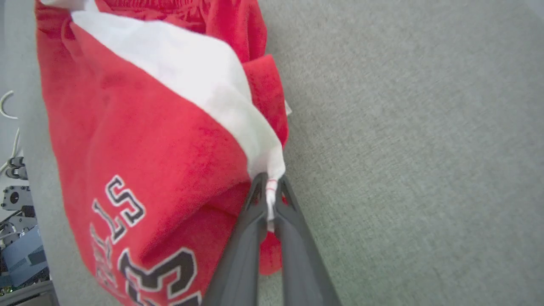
the spot at pixel 166,170 depth from viewpoint: 0.076 m
distance camera to the lettering at pixel 148,280: 0.070 m
the shorts at pixel 140,140 range from camera: 0.085 m
the spot at pixel 208,81 distance from the shorts at pixel 140,140: 0.037 m
